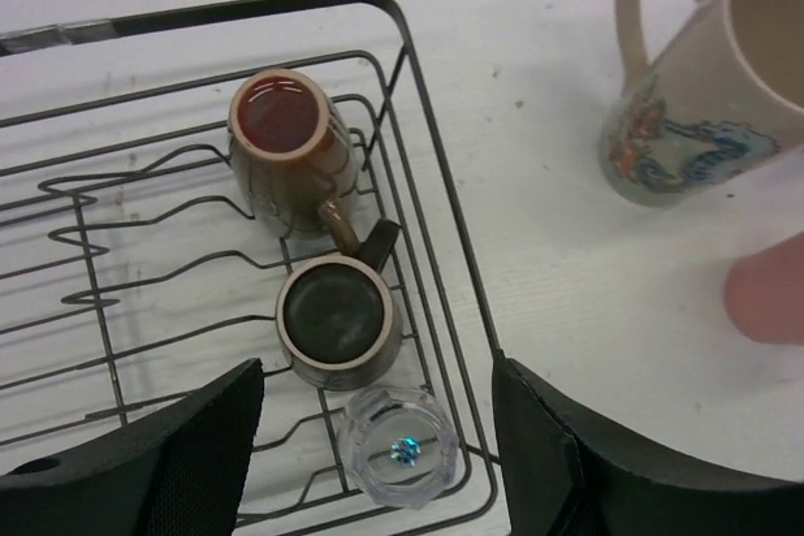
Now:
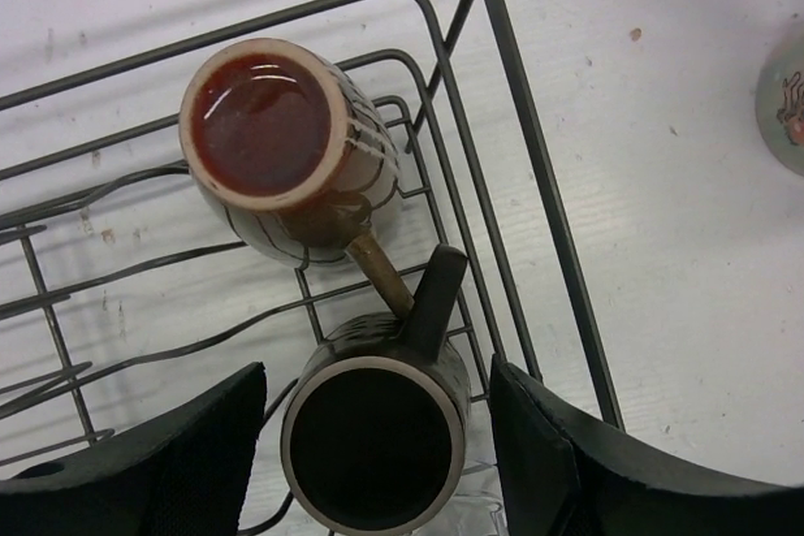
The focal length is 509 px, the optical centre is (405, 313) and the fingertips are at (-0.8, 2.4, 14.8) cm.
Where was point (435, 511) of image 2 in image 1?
[374, 352]
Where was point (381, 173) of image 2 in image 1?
[347, 165]
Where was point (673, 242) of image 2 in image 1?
[546, 240]
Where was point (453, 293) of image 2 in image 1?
[390, 240]
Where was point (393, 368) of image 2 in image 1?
[351, 263]
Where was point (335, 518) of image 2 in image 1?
[310, 351]
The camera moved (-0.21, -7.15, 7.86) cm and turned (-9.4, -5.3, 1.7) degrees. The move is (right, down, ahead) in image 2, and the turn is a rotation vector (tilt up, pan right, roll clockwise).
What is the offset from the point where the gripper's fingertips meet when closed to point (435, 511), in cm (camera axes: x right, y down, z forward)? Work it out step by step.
Same point in image 1: (374, 352)
Lens distortion: small
Corrected for the turn = (374, 352) rotated by (9.4, 5.3, -1.7) degrees = (421, 268)
Parallax in y = 268 - 511 = -243 px
Pixels from centre = 268 - 313 = -45 px
Depth = (focal length * move down - pixels from centre * move ahead) / parallax = (509 * (-7.15) - (-45) * 7.86) / (-243) = (-3639.35 - (-353.7)) / (-243) = -3285.65 / (-243) = 13.5 cm
Right of the camera = (x - centre x) * depth / focal length = (435 - 405) * 13.5 / 509 = 0.8 cm
Down from the camera = (y - centre y) * depth / focal length = (511 - 313) * 13.5 / 509 = 5.3 cm
Offset = (right, down, depth) - fingertips = (0.8, 5.3, 13.5) - (-0.8, 2.4, 14.8) = (1.6, 2.9, -1.3) cm
Would the fingertips close on that exact spot? maybe
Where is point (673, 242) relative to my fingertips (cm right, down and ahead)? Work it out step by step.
Same point in image 1: (546, 240)
Lens distortion: small
Corrected for the turn = (546, 240) rotated by (9.4, 5.3, -1.7) degrees = (601, 143)
Parallax in y = 143 - 242 = -99 px
Pixels from centre = 143 - 313 = -170 px
Depth = (focal length * move down - pixels from centre * move ahead) / parallax = (509 * (-7.15) - (-170) * 7.86) / (-99) = (-3639.35 - (-1336.2)) / (-99) = -2303.15 / (-99) = 23.3 cm
Right of the camera ~ 12.5 cm
Down from the camera ~ -3.3 cm
Offset = (right, down, depth) - fingertips = (12.5, -3.3, 23.3) - (-0.8, 2.4, 14.8) = (13.3, -5.7, 8.5) cm
Would the fingertips close on that exact spot? no
